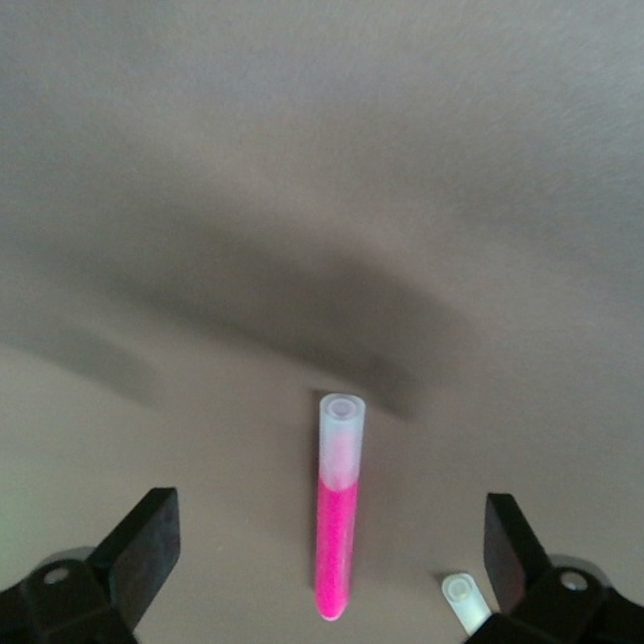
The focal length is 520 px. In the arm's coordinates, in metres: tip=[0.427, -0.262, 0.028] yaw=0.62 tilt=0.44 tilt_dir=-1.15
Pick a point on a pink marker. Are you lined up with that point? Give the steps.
Pink marker: at (341, 412)
Where the gripper would land: (342, 462)
Error right in the picture ≈ 0.000 m
Error up in the picture ≈ 0.020 m
Picture right, in the arm's axes = (cos(yaw), sin(yaw)) = (cos(0.62), sin(0.62)) = (0.814, 0.581)
Picture up, in the arm's axes = (-sin(yaw), cos(yaw)) = (-0.581, 0.814)
Move = error right × picture right + error up × picture up = 0.000 × (0.814, 0.581) + 0.020 × (-0.581, 0.814) = (-0.012, 0.016) m
Target = tip + move = (0.427, -0.262) + (-0.012, 0.016) = (0.415, -0.246) m
Distance to move = √((-0.012)² + 0.016²) = 0.02000 m
Lined up (within 0.02 m)? 0.02000 ≥ 0.02, so no
